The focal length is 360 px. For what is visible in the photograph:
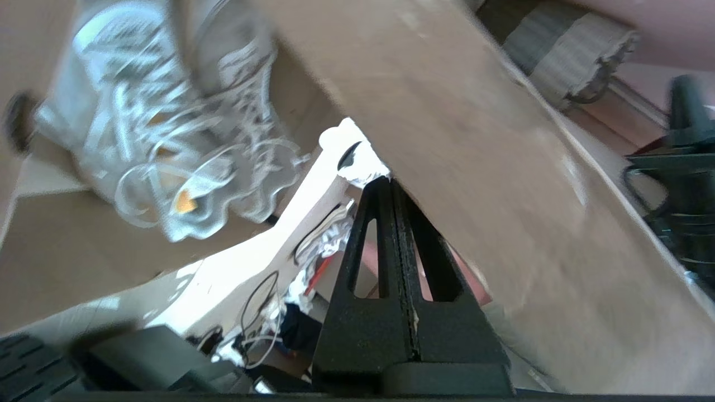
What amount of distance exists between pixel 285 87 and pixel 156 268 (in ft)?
0.771

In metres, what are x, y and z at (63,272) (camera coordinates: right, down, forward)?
(-0.229, 0.052, 0.278)

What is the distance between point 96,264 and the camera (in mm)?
301

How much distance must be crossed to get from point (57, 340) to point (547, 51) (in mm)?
1156

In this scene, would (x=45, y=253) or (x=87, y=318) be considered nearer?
(x=45, y=253)

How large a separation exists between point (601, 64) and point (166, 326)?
112.7cm

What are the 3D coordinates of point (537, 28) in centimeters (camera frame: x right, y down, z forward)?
(47.7, -46.9, 95.1)

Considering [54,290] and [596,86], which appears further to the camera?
[596,86]

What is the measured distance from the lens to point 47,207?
0.314 metres

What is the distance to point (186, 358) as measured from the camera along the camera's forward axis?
511 mm

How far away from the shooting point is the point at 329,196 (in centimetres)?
110.0

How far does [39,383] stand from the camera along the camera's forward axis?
355 mm

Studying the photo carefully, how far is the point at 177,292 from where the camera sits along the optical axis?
0.662 metres

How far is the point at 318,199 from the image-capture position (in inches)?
40.30

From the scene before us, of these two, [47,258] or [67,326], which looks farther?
[67,326]

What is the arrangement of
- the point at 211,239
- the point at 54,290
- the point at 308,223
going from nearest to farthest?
the point at 54,290
the point at 211,239
the point at 308,223

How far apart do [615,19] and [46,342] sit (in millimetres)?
1321

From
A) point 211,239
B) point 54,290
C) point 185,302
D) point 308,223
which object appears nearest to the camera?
point 54,290

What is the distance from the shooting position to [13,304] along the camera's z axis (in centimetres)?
24.0

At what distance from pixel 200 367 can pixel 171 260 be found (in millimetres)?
241

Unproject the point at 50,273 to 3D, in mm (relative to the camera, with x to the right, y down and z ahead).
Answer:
(-233, 52, 272)

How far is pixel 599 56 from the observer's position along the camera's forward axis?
2.951ft
